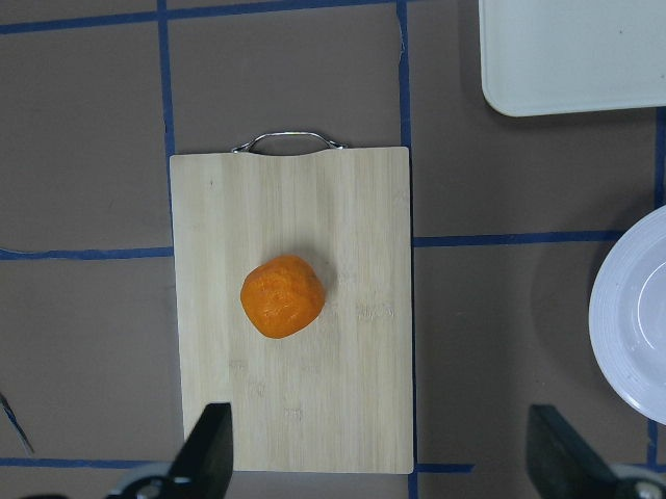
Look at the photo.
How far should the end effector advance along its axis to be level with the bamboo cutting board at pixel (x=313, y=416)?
Around 32.7 centimeters forward.

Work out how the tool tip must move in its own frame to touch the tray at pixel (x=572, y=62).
21.0 centimeters right, 20.2 centimeters up and 32.3 centimeters forward, relative to the hand.

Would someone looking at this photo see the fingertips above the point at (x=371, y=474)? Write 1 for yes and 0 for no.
1.

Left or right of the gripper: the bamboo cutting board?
Left, as far as I can tell.

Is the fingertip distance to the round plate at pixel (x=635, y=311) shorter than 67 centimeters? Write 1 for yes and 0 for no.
1

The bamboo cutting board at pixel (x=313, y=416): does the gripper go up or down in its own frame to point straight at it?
In the tool frame, pointing straight at the bamboo cutting board at pixel (x=313, y=416) requires the gripper to move down.

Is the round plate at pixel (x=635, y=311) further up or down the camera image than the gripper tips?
In the camera image, the round plate at pixel (x=635, y=311) appears further up.

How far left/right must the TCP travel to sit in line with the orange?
It comes to 6.2 centimeters left.

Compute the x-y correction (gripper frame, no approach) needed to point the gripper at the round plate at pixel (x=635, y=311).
The alignment correction needed for the round plate at pixel (x=635, y=311) in the end effector's frame is 27.2 centimeters right and 3.4 centimeters down.

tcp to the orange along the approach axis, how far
It's 26.3 centimeters.

